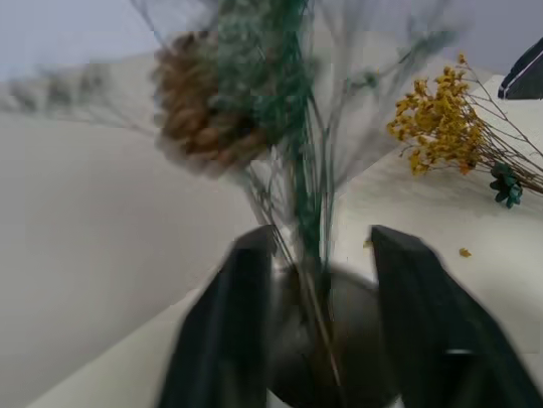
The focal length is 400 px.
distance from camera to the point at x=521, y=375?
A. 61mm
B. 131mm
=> A.
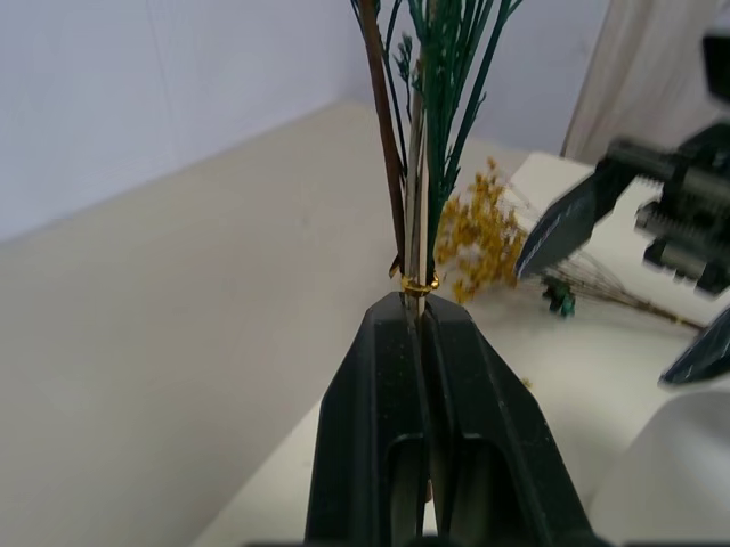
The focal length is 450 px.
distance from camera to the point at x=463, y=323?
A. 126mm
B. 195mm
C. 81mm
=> C.
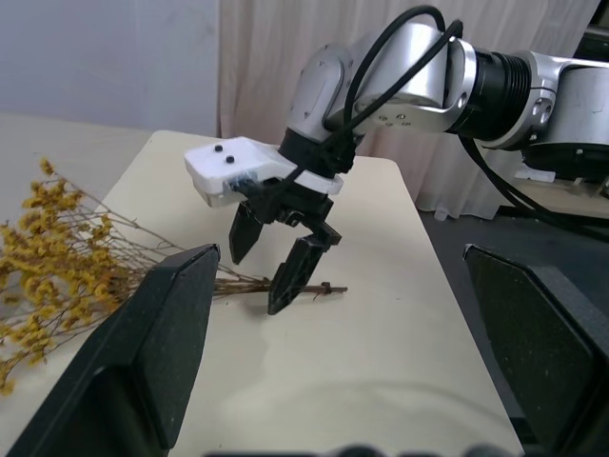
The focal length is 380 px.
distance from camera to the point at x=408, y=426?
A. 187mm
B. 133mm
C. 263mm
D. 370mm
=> C.
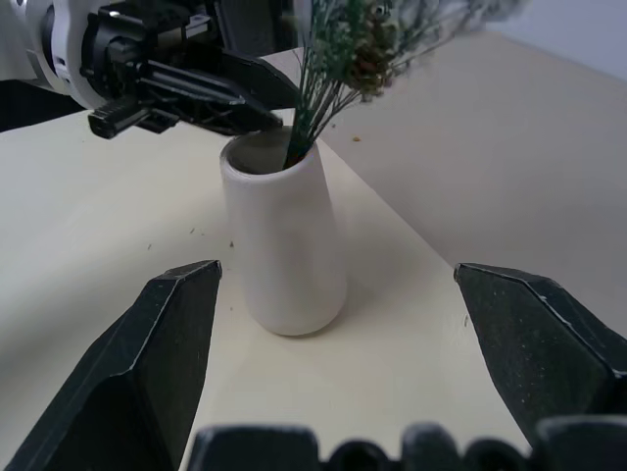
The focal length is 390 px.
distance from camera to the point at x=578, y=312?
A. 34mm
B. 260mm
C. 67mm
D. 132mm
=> C.
